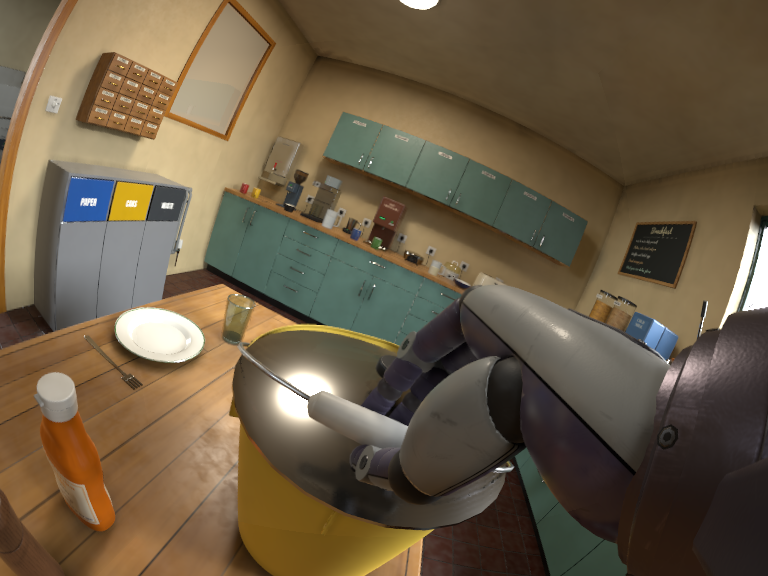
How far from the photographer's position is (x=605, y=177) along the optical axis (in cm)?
275.3

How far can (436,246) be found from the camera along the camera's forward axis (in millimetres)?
3159

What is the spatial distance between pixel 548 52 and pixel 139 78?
8.377ft

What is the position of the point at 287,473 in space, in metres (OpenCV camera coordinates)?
(-0.057, 0.109, 0.158)

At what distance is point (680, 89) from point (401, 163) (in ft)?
7.83

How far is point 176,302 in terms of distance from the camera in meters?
0.76

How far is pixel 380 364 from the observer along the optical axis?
26.0 cm

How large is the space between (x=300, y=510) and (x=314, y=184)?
9.590 ft

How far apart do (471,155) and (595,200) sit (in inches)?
57.60

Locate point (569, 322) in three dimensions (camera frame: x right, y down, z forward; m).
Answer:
(0.048, 0.009, 0.072)

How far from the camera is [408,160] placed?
2772mm

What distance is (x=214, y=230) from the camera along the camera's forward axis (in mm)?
2842

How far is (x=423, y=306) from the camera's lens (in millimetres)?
2665

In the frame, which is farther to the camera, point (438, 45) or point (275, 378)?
point (438, 45)

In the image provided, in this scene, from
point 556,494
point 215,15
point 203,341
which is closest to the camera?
point 556,494

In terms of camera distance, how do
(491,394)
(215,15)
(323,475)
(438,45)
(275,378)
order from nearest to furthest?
1. (491,394)
2. (323,475)
3. (275,378)
4. (215,15)
5. (438,45)

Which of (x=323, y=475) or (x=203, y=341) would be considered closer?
(x=323, y=475)

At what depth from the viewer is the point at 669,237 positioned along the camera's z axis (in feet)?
5.87

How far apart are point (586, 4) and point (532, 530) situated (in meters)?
2.90

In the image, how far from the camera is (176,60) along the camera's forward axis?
1.44 m

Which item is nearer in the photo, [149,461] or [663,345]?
[149,461]

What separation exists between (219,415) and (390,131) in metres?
2.86

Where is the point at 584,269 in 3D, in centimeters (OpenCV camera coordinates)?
(216.8, -20.0, 295.7)
